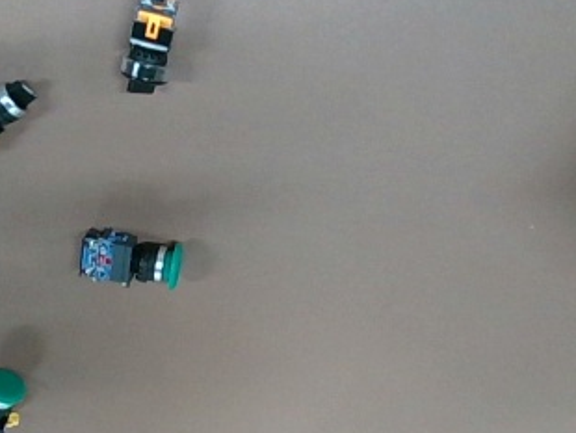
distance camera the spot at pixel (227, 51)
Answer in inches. Approx. 21.2 in.
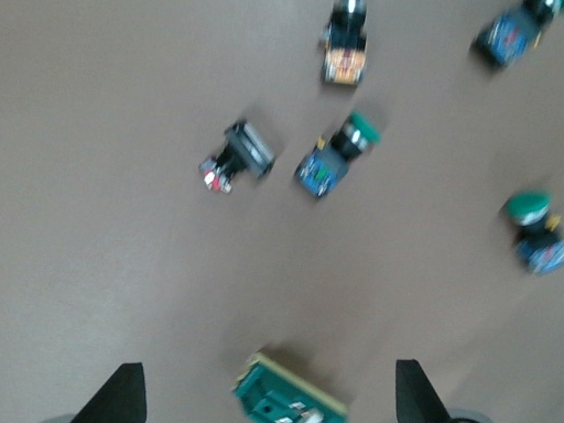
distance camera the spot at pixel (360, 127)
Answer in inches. Approx. 14.5 in.
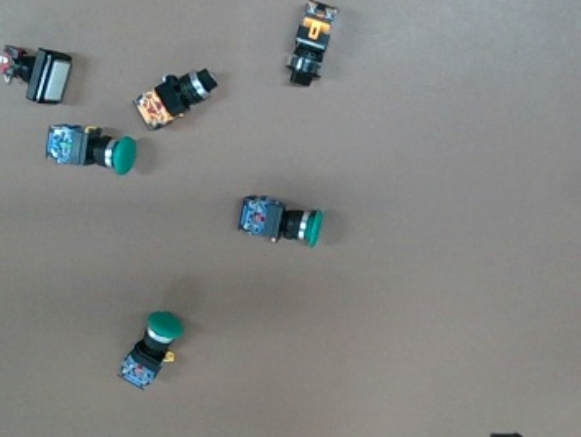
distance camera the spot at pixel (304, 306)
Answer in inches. Approx. 26.2 in.
